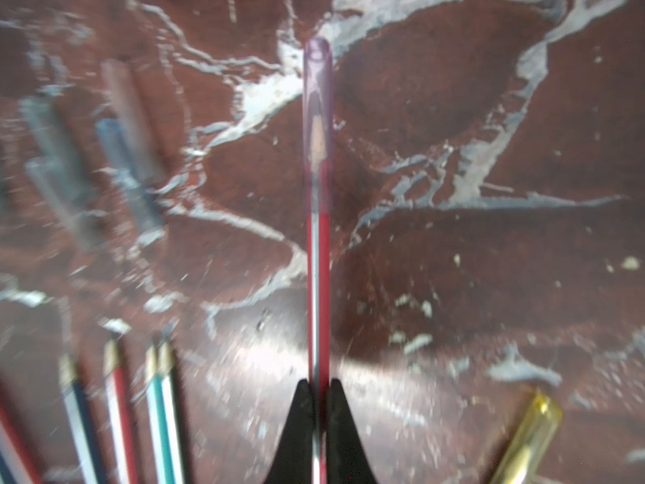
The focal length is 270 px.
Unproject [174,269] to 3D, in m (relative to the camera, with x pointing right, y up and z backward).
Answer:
(-0.069, -0.012, -0.125)

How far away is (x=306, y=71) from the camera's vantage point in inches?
3.95

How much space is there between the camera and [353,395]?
0.119 metres

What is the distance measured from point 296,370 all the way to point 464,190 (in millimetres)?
98

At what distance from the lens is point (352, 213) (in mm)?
109

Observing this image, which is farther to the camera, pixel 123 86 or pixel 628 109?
pixel 123 86

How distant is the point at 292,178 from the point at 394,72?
0.173 feet

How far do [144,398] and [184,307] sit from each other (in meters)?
0.053

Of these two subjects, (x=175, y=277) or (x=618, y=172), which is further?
(x=175, y=277)

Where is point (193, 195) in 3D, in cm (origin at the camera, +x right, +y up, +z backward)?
(-5.7, 1.9, -11.8)

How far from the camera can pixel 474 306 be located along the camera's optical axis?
107 mm

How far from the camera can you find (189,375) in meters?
0.131

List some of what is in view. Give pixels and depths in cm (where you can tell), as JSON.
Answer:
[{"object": "translucent purplish protective cover", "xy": [317, 126]}, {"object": "red pencil", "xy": [319, 293]}, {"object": "yellowish cap", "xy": [532, 435], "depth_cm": 11.1}]

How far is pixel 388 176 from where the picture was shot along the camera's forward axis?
0.105 metres

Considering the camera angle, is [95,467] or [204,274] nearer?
[204,274]

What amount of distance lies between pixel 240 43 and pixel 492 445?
18.3 cm

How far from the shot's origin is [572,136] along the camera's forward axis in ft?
0.311

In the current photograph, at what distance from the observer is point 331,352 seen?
11.8cm
